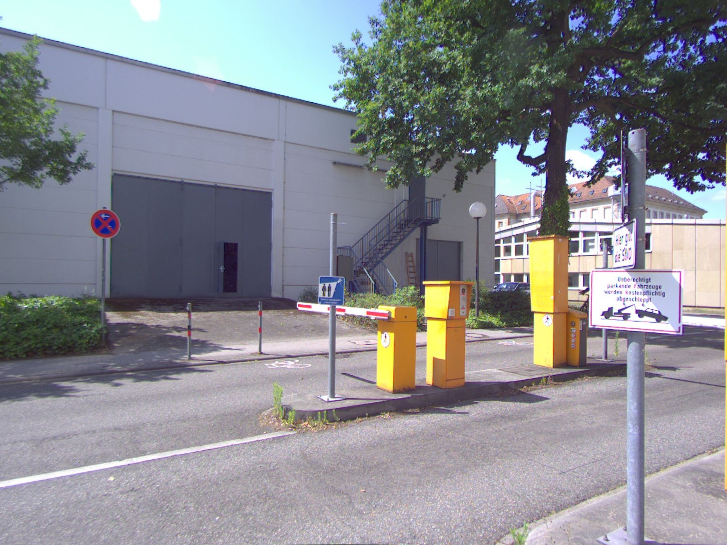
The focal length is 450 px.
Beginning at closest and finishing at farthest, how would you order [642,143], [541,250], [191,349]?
[642,143] < [541,250] < [191,349]

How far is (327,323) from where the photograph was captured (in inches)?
500

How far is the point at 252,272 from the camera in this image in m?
17.8

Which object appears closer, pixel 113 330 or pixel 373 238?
pixel 113 330

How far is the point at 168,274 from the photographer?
52.8ft

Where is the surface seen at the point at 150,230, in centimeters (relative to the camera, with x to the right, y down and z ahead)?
(-763, -143, 1571)

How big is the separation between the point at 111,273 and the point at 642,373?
15.3 metres

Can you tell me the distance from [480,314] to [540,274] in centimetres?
795

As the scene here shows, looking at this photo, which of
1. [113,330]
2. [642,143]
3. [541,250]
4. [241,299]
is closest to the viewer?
[642,143]

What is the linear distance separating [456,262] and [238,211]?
11.9 m

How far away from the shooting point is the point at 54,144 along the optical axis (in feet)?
32.0

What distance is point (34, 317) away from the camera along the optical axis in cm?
855

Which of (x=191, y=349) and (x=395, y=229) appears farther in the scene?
(x=395, y=229)

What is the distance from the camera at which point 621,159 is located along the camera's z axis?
2.36 metres

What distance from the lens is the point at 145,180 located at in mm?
15558

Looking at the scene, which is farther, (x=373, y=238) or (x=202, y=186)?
(x=373, y=238)

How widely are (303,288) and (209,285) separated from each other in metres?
3.73

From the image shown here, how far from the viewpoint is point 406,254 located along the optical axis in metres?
21.7

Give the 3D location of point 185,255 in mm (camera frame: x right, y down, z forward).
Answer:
(-6630, -590, 16392)

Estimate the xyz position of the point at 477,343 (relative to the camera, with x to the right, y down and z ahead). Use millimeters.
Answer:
(2712, 1630, 10772)

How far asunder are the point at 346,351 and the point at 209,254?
960 cm

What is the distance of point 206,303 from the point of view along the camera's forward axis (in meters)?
14.3

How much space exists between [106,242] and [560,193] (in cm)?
1578
